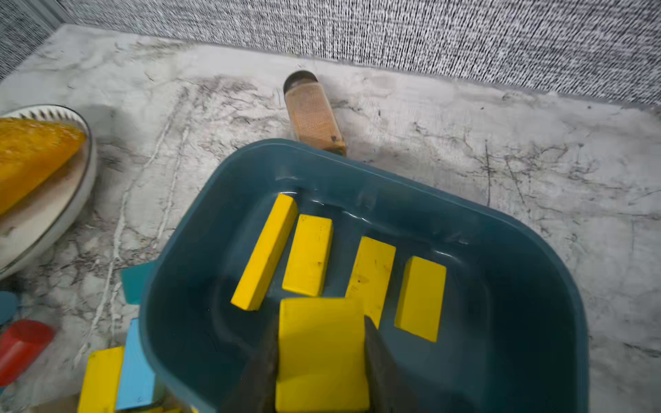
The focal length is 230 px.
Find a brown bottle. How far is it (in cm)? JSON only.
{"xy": [314, 114], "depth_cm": 22.5}
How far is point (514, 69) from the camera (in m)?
0.27
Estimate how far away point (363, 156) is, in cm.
25.2
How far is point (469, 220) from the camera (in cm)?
15.8
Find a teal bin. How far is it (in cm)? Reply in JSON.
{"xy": [536, 257], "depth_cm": 14.0}
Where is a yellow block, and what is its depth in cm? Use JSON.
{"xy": [322, 371], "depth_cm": 7.0}
